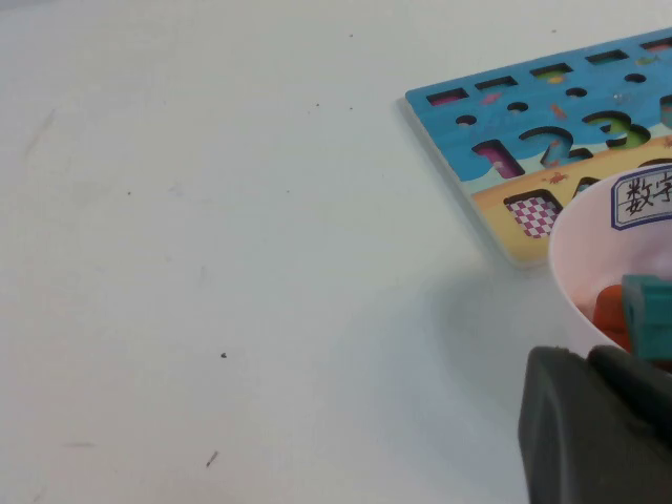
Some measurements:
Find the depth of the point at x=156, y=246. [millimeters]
That's 338 mm.

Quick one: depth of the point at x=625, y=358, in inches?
About 4.2 in from the camera.

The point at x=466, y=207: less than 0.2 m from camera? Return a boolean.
false

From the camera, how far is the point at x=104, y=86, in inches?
It's roughly 19.3 in from the lens.

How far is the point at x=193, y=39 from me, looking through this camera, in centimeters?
It's 53.6 cm away.

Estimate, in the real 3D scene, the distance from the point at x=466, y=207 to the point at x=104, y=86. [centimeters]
It's about 31.0 cm.

